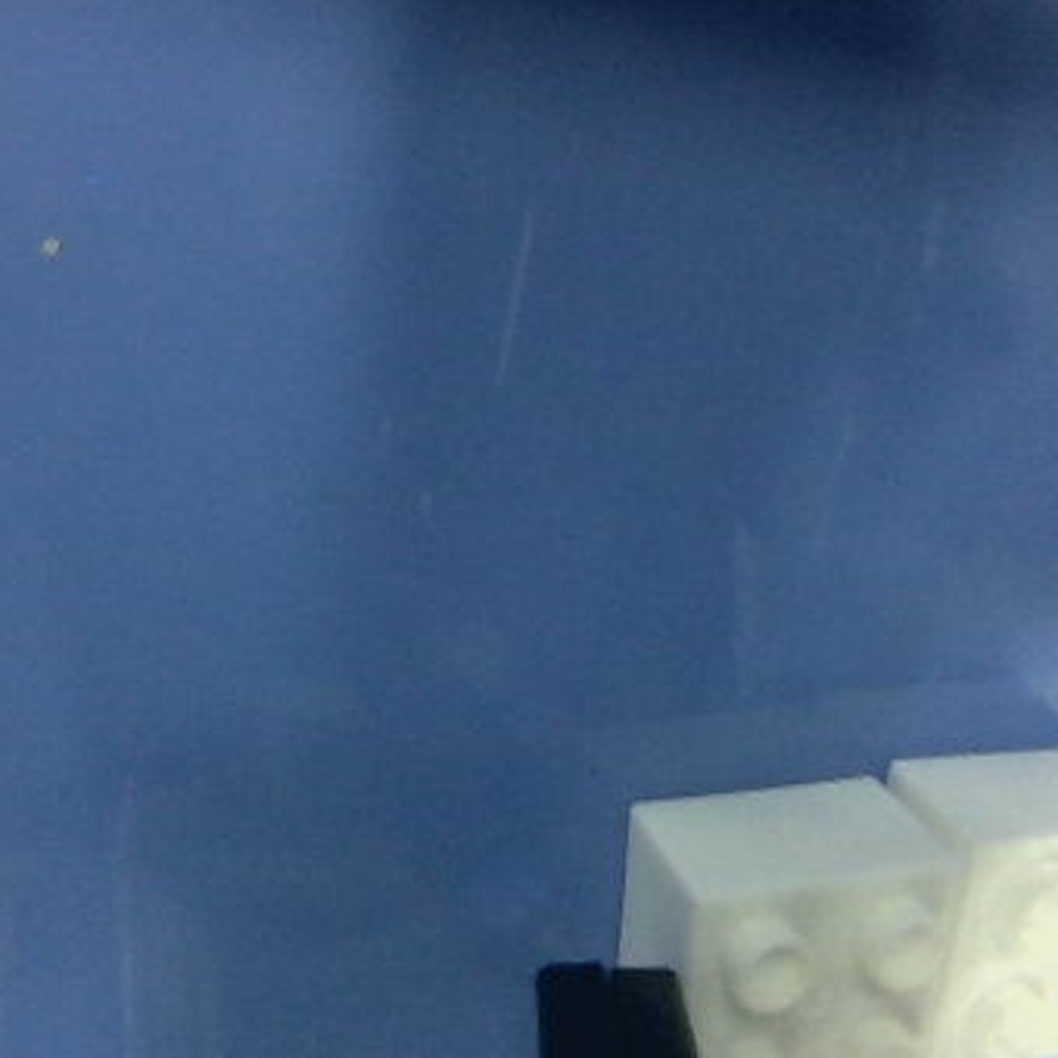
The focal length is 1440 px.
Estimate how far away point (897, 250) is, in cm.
15.4
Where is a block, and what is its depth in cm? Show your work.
Pixel: (801, 900)
Edge pixels: (671, 964), (946, 932)
Size in the image = √((946 - 671)² + (964 - 932)²) = 277 px
True size ≈ 3.1 cm
Depth = focal length × true size / size in the image = 1440 × 3.1 / 277 = 16.1 cm
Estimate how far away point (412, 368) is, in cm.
14.4
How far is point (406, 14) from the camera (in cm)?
13.2
